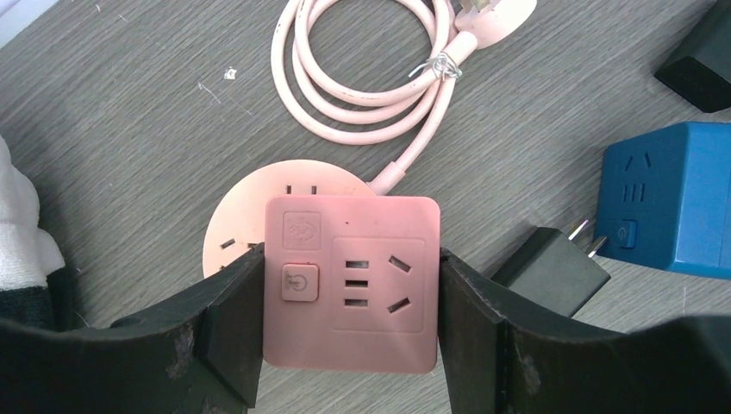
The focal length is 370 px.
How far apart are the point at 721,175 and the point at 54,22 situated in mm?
354

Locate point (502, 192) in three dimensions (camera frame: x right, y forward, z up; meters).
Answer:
(0.077, 0.203, 0.010)

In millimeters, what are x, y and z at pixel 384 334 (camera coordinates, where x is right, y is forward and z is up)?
(8, 122, -40)

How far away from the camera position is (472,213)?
0.672 ft

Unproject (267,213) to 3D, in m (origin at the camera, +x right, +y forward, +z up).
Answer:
(-0.032, 0.126, -0.001)

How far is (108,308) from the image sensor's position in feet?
0.74

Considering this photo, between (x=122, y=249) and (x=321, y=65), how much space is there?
163 mm

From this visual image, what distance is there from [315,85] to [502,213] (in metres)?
0.13

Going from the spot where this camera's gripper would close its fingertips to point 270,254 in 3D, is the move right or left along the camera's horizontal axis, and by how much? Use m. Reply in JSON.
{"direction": "left", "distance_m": 0.028}

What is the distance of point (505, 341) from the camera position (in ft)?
0.24

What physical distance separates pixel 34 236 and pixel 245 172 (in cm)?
11.8

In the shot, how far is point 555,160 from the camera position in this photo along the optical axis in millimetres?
201

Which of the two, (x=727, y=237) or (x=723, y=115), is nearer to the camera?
(x=727, y=237)

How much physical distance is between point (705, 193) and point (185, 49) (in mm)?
264

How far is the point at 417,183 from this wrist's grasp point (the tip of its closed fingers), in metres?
0.08

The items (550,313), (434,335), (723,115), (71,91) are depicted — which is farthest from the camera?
(71,91)

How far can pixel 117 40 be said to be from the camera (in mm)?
226

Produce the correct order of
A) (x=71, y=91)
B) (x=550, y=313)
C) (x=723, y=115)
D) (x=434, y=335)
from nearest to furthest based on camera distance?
(x=550, y=313)
(x=434, y=335)
(x=723, y=115)
(x=71, y=91)

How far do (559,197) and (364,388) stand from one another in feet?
0.50

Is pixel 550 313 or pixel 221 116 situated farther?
pixel 221 116

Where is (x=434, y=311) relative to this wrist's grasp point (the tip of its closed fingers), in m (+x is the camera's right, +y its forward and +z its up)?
(0.027, -0.029, -0.014)

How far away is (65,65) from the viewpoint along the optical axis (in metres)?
0.23

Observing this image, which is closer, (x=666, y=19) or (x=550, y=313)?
(x=550, y=313)

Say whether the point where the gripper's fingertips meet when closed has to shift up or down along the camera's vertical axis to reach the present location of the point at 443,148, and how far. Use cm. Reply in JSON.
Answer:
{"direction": "up", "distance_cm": 5.3}

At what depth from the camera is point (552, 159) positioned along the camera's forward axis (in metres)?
0.20

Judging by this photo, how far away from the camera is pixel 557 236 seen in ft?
0.58

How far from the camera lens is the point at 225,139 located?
21.9cm
